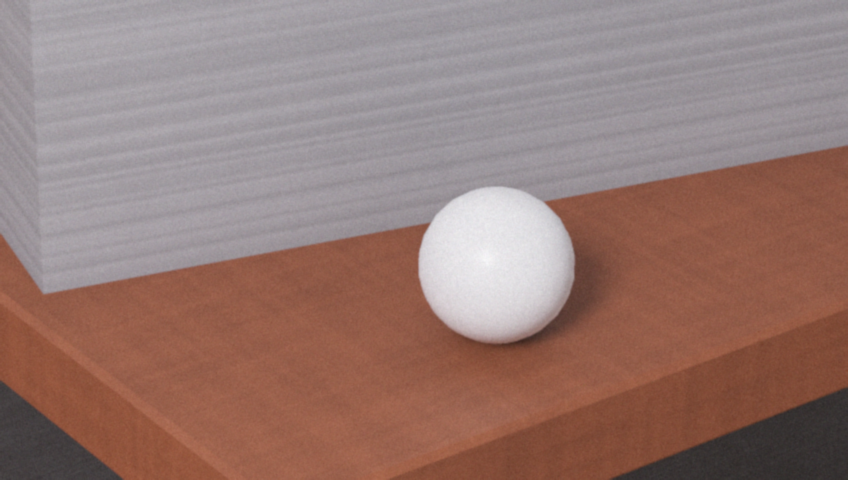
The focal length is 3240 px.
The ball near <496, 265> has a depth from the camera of 86.7 centimeters.
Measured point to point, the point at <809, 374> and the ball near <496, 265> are 10.9 centimeters apart.
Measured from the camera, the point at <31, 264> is 92.2 centimeters away.
